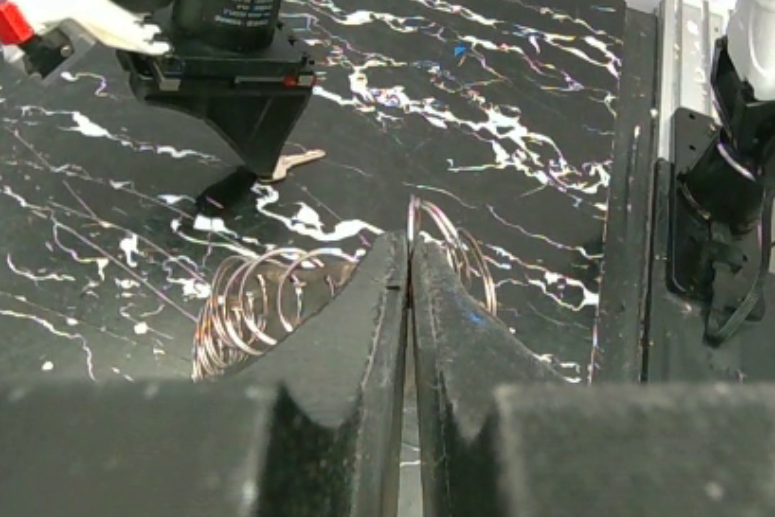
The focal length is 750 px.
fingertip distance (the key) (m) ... 0.371
